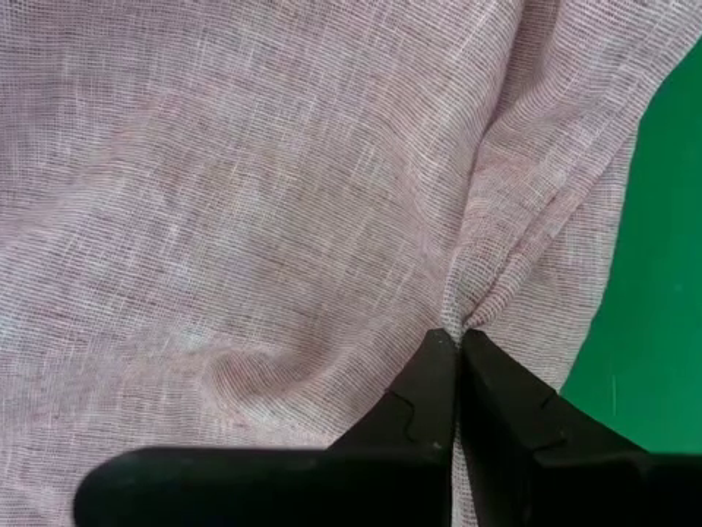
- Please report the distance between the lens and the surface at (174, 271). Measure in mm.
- 129 mm
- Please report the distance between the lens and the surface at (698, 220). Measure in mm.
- 137 mm
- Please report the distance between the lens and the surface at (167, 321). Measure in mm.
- 133 mm
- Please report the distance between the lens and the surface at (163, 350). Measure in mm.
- 135 mm
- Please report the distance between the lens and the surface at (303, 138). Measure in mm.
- 127 mm
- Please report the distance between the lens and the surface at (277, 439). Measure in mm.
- 125 mm
